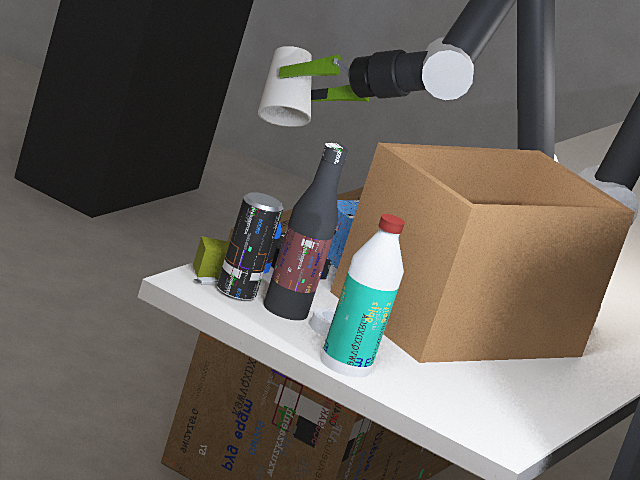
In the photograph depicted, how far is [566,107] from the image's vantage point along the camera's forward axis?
566.9 cm

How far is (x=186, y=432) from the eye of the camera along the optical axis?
410.9 cm

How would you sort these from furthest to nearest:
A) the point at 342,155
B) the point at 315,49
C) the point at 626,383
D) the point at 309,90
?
the point at 315,49 → the point at 309,90 → the point at 626,383 → the point at 342,155

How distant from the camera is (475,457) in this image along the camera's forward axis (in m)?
2.58

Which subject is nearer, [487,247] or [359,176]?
[487,247]

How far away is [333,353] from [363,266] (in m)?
0.12

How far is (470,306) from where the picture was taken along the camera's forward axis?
2783mm

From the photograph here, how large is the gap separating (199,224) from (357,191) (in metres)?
1.10

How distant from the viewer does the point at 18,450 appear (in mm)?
4033

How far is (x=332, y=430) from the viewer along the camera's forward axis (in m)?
3.95

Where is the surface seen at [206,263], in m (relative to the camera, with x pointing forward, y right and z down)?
(2.817, -0.148, 0.031)

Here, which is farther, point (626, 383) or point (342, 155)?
point (626, 383)

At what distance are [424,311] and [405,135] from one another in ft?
10.19

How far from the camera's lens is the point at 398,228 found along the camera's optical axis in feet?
8.60

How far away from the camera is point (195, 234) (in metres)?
5.34

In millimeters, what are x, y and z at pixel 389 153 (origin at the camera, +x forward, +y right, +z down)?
(2823, 91, -113)

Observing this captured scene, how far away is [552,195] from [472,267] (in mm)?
291

